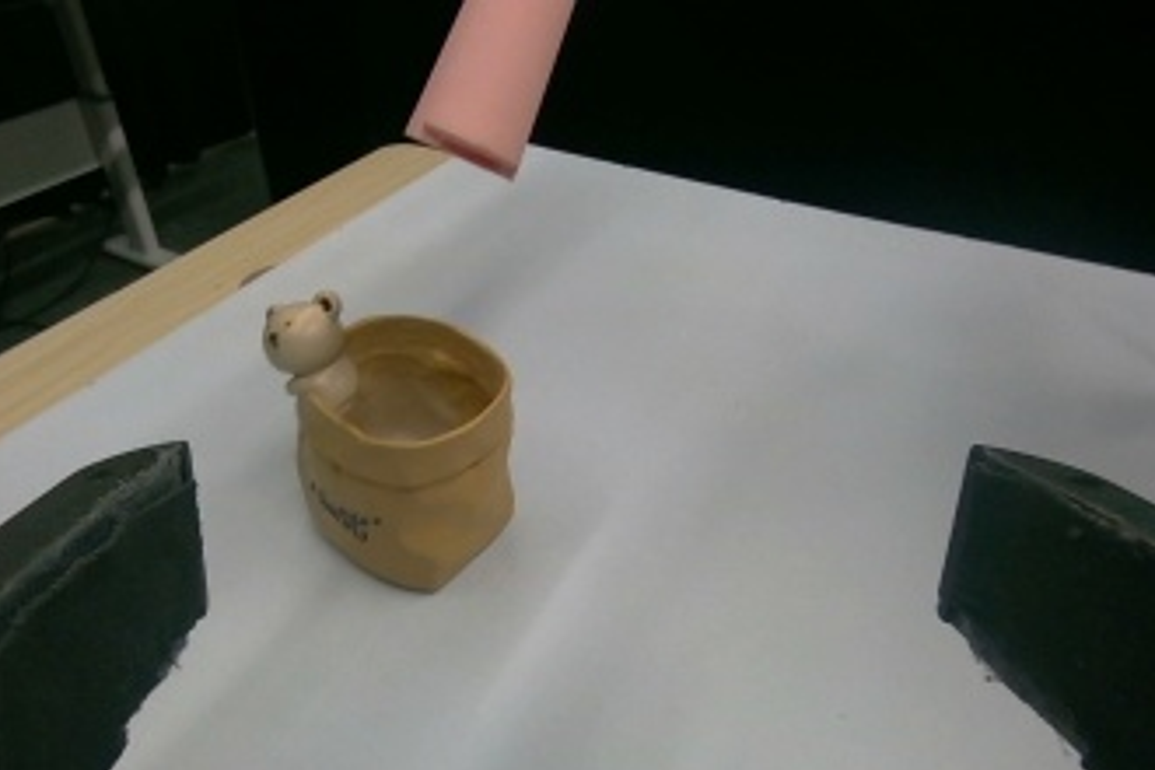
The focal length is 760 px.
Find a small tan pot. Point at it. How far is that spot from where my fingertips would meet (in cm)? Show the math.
Where the fingertips would meet: pixel (568, 470), depth ≈ 11.4 cm
Small tan pot: pixel (404, 453), depth ≈ 24.2 cm
Ahead = object depth − fingertip depth = 24.2 − 11.4 = 12.8 cm
Right of the fingertips ≈ -4.1 cm
Down from the fingertips ≈ 0.3 cm
Straight-line distance = √(ahead² + right² + down²) = √(12.8² + (-4.1)² + 0.3²) = 13.4 cm
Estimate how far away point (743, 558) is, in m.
0.308
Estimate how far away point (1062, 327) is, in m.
0.434
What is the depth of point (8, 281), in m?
1.780
